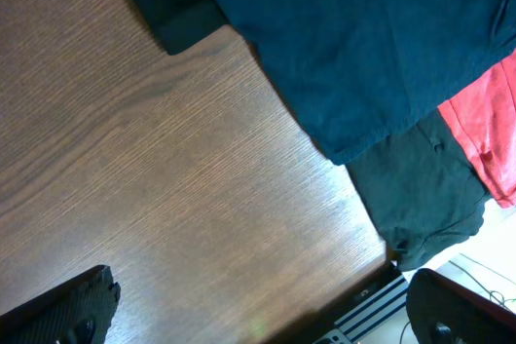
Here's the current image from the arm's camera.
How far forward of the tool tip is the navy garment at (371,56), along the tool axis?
approximately 20.3 centimetres
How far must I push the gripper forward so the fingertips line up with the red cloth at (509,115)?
approximately 23.9 centimetres
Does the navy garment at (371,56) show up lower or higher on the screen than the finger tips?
higher
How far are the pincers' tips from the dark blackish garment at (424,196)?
approximately 30.5 centimetres
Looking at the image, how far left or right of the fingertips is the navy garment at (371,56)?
right by 9.0 centimetres
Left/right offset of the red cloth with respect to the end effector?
right by 24.9 centimetres
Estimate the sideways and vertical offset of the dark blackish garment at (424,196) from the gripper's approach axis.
right by 17.7 centimetres, down by 9.9 centimetres
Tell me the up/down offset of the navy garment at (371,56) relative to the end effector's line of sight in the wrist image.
up by 4.7 centimetres
